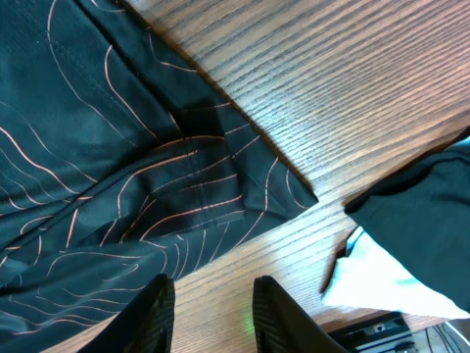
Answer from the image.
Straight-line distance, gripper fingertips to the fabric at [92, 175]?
10.0 centimetres

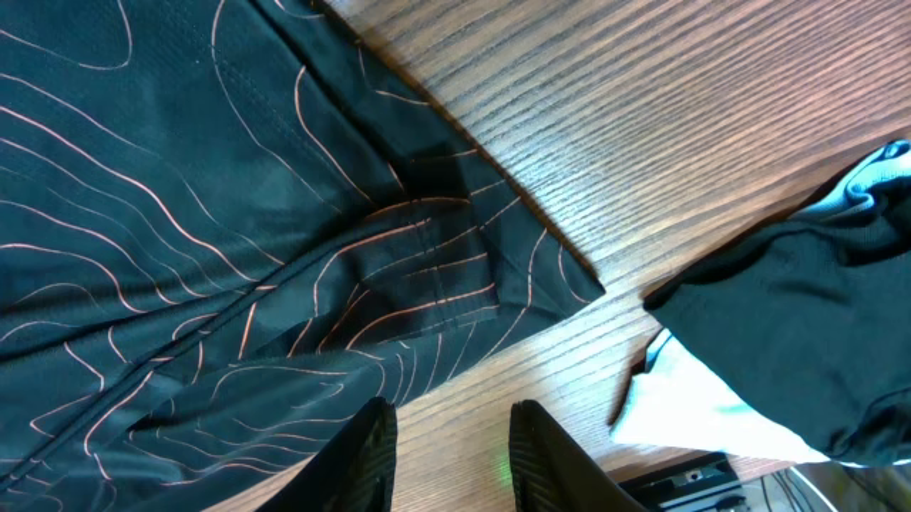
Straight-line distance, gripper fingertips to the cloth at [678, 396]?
19.2 centimetres

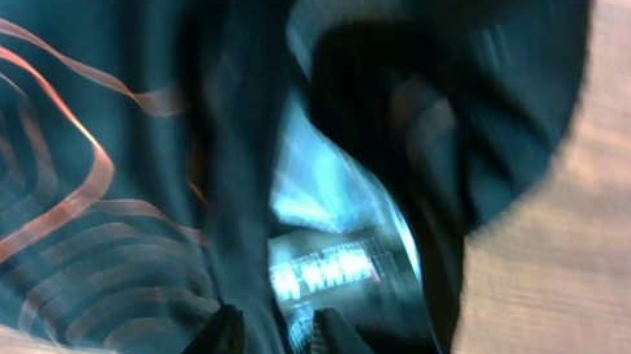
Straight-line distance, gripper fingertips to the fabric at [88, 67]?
10.3 centimetres

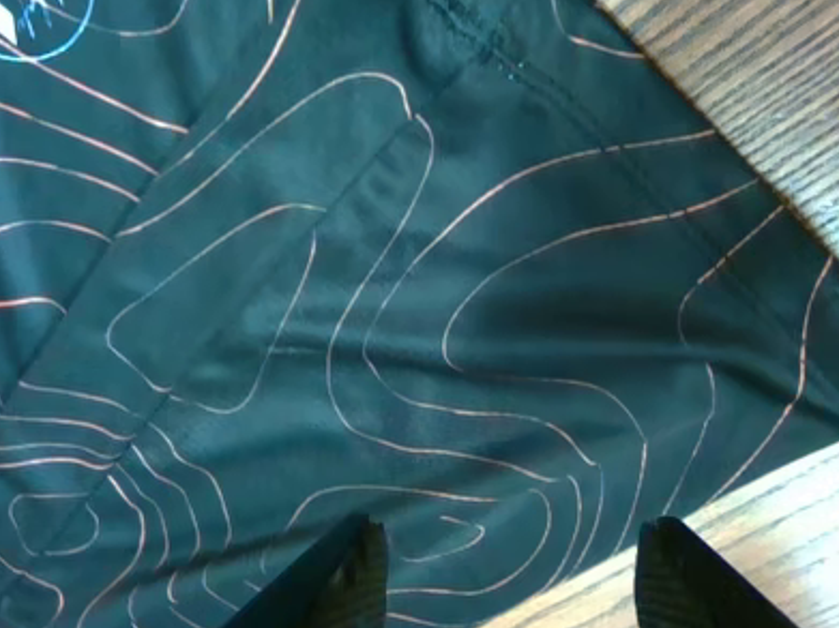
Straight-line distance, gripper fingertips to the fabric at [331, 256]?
10.0 centimetres

